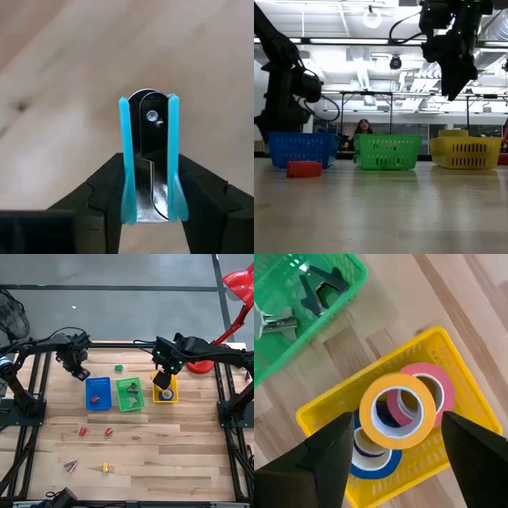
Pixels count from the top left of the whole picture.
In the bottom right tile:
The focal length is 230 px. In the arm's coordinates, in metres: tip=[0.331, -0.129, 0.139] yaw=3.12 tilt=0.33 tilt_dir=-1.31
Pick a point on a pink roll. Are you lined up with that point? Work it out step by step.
Pink roll: pixel (439, 388)
Spot straight below the gripper: (401, 396)
Offset right in the image ~ 0.033 m
Offset up in the image ~ 0.009 m
Image right, in the arm's axes = (cos(yaw), sin(yaw)) = (cos(3.12), sin(3.12)) = (-1.000, 0.022)
Image up, in the arm's axes = (-sin(yaw), cos(yaw)) = (-0.022, -1.000)
Move = offset right * image right + offset up * image up = 0.033 * (-1.000, 0.022) + 0.009 * (-0.022, -1.000) = (-0.033, -0.008) m
New position = tip + move = (0.331, -0.129) + (-0.033, -0.008) = (0.298, -0.137) m
Length of the move = sqrt((-0.033)**2 + (-0.008)**2) = 0.034 m
Lined up (within 0.02 m)? 0.034 >= 0.02, so no
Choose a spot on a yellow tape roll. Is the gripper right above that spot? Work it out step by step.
Yellow tape roll: pixel (396, 411)
Spot straight below the gripper: (401, 396)
Offset right in the image ~ -0.005 m
Offset up in the image ~ -0.012 m
Image right, in the arm's axes = (cos(yaw), sin(yaw)) = (cos(3.12), sin(3.12)) = (-1.000, 0.022)
Image up, in the arm's axes = (-sin(yaw), cos(yaw)) = (-0.022, -1.000)
Move = offset right * image right + offset up * image up = -0.005 * (-1.000, 0.022) + (-0.012) * (-0.022, -1.000) = (0.005, 0.012) m
New position = tip + move = (0.331, -0.129) + (0.005, 0.012) = (0.336, -0.117) m
Length of the move = sqrt(0.005**2 + 0.012**2) = 0.013 m
Lined up (within 0.02 m)? 0.013 < 0.02, so yes
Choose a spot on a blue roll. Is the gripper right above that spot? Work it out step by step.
Blue roll: pixel (374, 455)
Spot straight below the gripper: (401, 396)
Offset right in the image ~ -0.029 m
Offset up in the image ~ -0.063 m
Image right, in the arm's axes = (cos(yaw), sin(yaw)) = (cos(3.12), sin(3.12)) = (-1.000, 0.022)
Image up, in the arm's axes = (-sin(yaw), cos(yaw)) = (-0.022, -1.000)
Move = offset right * image right + offset up * image up = -0.029 * (-1.000, 0.022) + (-0.063) * (-0.022, -1.000) = (0.030, 0.062) m
New position = tip + move = (0.331, -0.129) + (0.030, 0.062) = (0.361, -0.067) m
Length of the move = sqrt(0.030**2 + 0.062**2) = 0.069 m
Lined up (within 0.02 m)? 0.069 >= 0.02, so no
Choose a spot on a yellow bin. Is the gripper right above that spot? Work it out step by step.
Yellow bin: pixel (471, 405)
Spot straight below the gripper: (401, 396)
Offset right in the image ~ 0.066 m
Offset up in the image ~ -0.009 m
Image right, in the arm's axes = (cos(yaw), sin(yaw)) = (cos(3.12), sin(3.12)) = (-1.000, 0.022)
Image up, in the arm's axes = (-sin(yaw), cos(yaw)) = (-0.022, -1.000)
Move = offset right * image right + offset up * image up = 0.066 * (-1.000, 0.022) + (-0.009) * (-0.022, -1.000) = (-0.066, 0.010) m
New position = tip + move = (0.331, -0.129) + (-0.066, 0.010) = (0.265, -0.119) m
Length of the move = sqrt((-0.066)**2 + 0.010**2) = 0.067 m
Lined up (within 0.02 m)? 0.067 >= 0.02, so no
